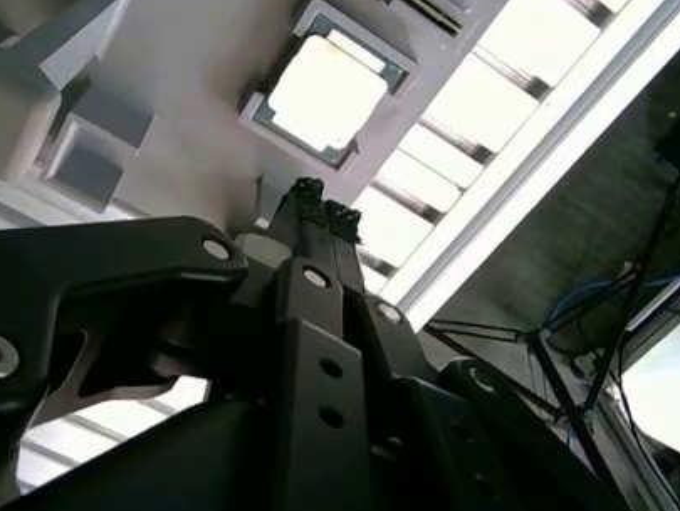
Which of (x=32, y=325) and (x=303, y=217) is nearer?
(x=32, y=325)

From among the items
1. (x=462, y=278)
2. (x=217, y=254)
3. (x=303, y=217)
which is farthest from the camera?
(x=462, y=278)

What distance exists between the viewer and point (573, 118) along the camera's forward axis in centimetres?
34.3

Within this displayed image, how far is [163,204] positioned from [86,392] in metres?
0.248

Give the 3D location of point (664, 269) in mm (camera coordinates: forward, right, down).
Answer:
(1372, 625, 29)

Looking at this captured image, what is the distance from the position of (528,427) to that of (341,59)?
21.6 cm

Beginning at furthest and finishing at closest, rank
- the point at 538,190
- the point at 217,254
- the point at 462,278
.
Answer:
the point at 462,278, the point at 538,190, the point at 217,254

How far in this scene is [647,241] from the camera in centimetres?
139.9

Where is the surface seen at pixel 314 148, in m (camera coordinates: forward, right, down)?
(0.319, -0.013, -0.050)

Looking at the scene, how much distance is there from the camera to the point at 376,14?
0.300m

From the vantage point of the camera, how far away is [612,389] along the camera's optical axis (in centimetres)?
121.1

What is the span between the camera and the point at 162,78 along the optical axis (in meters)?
0.305

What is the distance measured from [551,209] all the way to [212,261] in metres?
1.317

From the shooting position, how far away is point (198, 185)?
0.334 meters

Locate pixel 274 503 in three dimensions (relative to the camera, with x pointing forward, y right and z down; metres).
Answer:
(0.067, -0.007, 0.025)

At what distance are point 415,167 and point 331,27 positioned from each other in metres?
0.088

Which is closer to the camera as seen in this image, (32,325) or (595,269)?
(32,325)

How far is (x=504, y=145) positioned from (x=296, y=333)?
0.272 m

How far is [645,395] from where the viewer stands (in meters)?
1.421

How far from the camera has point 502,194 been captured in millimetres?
360

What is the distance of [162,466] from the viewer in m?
0.071

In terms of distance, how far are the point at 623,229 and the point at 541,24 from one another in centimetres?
116.8

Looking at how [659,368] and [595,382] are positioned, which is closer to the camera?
[595,382]
